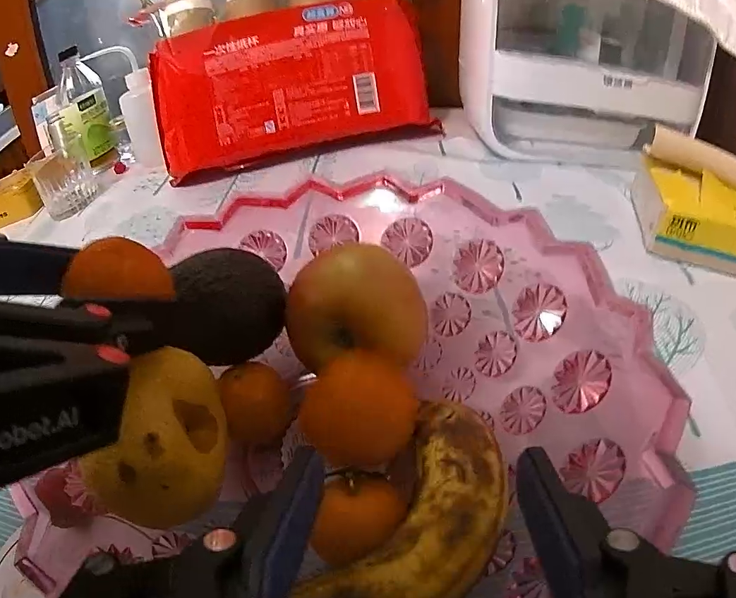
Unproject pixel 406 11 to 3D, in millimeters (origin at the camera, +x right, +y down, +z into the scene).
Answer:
(30, -308, 385)

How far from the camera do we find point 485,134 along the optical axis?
1.293ft

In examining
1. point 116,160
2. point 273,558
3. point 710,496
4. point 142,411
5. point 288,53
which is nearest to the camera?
point 273,558

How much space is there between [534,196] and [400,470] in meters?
0.281

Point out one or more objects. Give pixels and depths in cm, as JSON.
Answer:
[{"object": "pink scalloped plate", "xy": [651, 366], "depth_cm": 13.7}, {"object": "spotted banana", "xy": [454, 507], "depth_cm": 12.6}, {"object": "blurred orange", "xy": [118, 271], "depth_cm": 13.2}]

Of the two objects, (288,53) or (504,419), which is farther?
(288,53)

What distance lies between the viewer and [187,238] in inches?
9.09

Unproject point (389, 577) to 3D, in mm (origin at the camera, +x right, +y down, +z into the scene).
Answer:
(4, 80, 106)

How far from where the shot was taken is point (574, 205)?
0.340 metres

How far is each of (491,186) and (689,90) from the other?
24.1cm

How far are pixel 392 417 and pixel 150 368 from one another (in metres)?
0.093

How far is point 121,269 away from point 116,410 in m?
0.080

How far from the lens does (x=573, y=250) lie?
0.614 ft

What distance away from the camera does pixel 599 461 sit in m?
0.132

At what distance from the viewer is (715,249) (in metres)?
0.255

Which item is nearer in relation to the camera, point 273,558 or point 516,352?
point 273,558

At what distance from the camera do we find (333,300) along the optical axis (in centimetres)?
18.0

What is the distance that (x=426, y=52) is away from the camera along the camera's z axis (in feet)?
1.593
